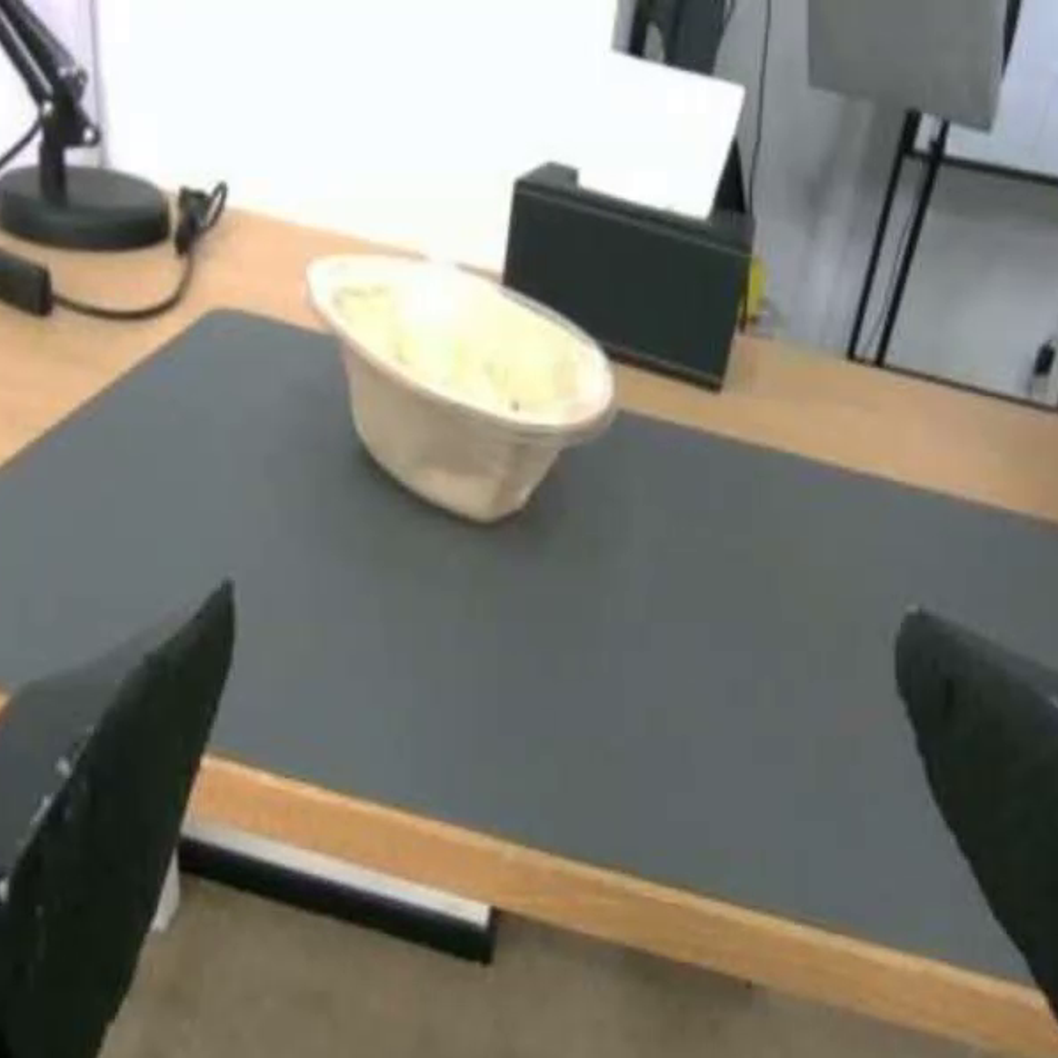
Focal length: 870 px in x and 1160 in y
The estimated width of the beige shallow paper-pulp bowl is 5.5 inches.
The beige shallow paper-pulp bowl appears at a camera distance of 17.3 inches.
